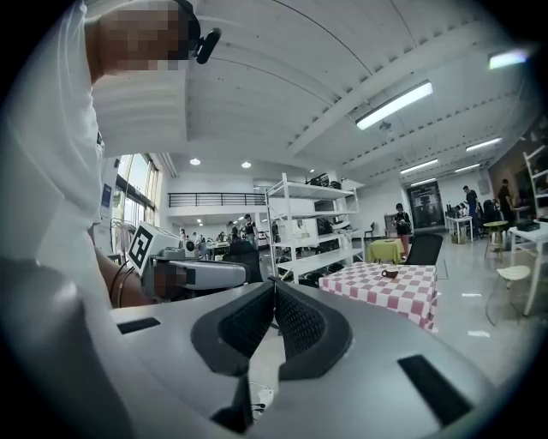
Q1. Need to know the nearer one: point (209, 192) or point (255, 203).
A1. point (209, 192)

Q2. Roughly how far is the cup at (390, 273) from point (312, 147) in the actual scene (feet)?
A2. 8.8

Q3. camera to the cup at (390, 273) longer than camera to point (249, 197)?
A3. Nope

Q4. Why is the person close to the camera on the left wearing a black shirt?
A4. Their shirt is actually white

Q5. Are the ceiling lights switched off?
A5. No, they're on

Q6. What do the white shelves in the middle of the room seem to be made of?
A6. Painted metal, it seems

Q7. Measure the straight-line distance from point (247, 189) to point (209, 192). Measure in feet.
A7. 7.8

